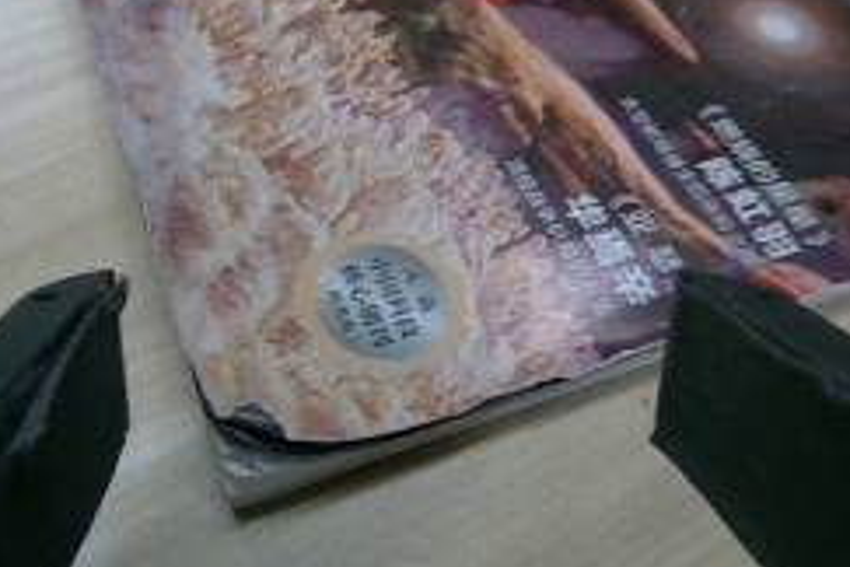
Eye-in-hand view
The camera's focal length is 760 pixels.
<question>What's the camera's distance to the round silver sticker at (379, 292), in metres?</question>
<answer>0.137 metres.</answer>
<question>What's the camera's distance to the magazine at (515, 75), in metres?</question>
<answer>0.169 metres.</answer>
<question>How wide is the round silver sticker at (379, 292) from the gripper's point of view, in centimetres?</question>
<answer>2.3 centimetres, roughly.</answer>
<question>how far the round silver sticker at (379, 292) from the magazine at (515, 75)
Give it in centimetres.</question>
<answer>My estimate is 6.5 centimetres.</answer>
